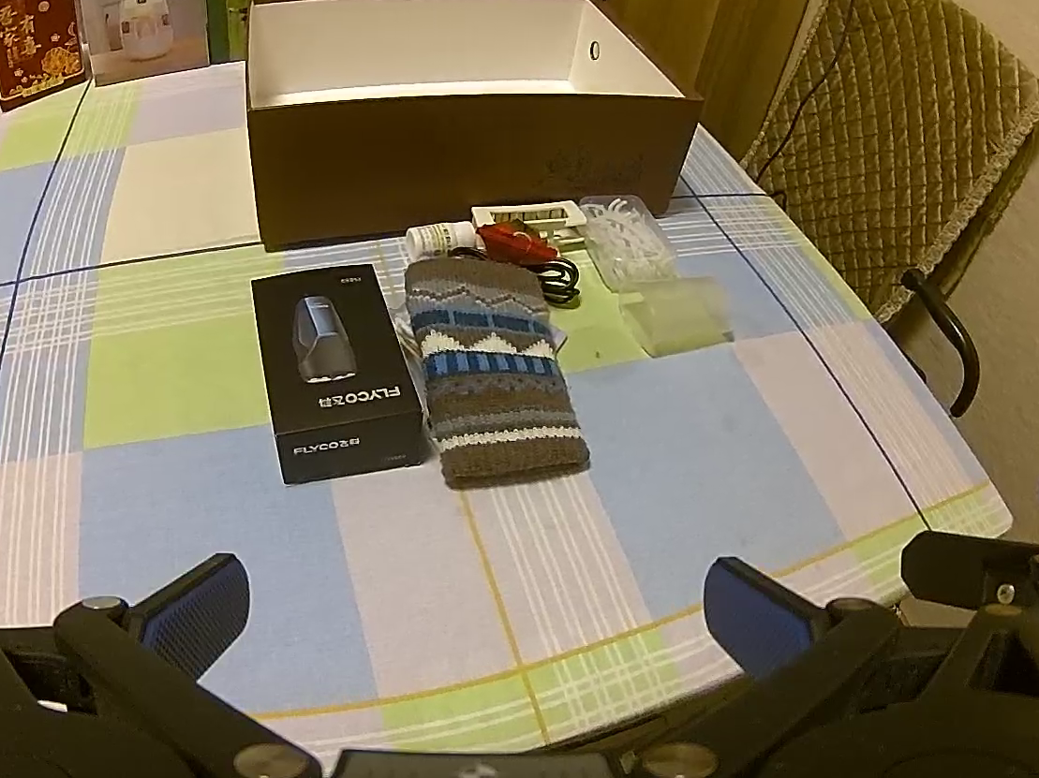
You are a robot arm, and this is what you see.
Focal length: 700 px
### Tell me how wide the black FLYCO carton is. Roughly is fine. Tell me briefly.
The black FLYCO carton has a width of 8 centimetres.

### How far does the red packet lie from the point of view of this shot? Roughly is fine. Tell me briefly.
The estimated depth of the red packet from the camera is 54 centimetres.

